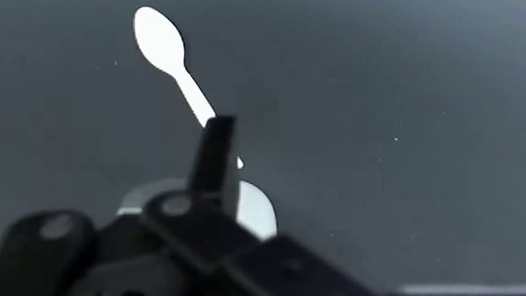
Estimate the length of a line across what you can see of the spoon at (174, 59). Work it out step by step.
True size ≈ 8.3 cm
Endpoints: (135, 12), (205, 96)
Apparent size = sqrt((205 - 135)^2 + (96 - 12)^2) = 109 px
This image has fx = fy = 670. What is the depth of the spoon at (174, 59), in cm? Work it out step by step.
Distance from the camera = focal length * true size / apparent size = 670 * 8.3 / 109 = 51.0 cm
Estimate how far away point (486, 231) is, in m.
0.550
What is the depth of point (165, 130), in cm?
52.8
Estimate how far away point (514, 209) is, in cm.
54.6
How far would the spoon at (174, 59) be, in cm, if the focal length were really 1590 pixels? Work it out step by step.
Distance from the camera = focal length * true size / apparent size = 1590 * 8.3 / 109 = 121.1 cm
